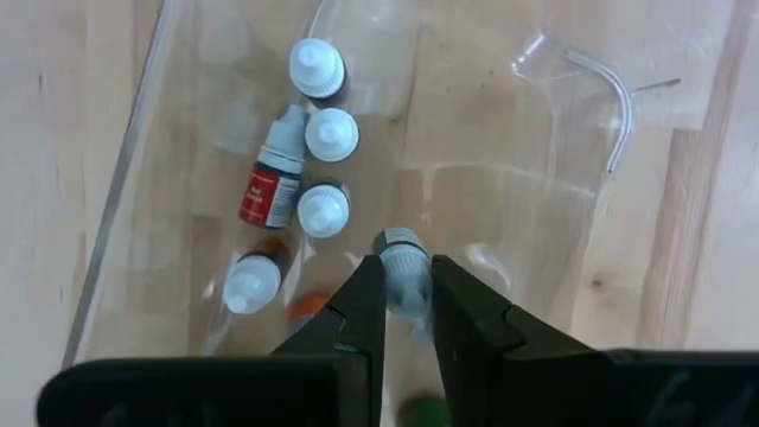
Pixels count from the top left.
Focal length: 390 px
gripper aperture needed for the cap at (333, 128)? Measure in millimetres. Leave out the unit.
15
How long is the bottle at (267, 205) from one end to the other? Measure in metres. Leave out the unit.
0.042
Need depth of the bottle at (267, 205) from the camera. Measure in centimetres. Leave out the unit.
13.1
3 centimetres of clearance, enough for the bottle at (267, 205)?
Yes
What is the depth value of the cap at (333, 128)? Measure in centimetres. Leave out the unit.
11.2
